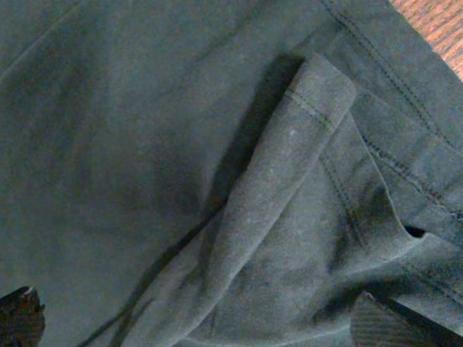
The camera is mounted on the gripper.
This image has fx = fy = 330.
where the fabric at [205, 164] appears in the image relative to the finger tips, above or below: above
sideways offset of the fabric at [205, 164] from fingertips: 5 mm right
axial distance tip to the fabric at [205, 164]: 127 mm
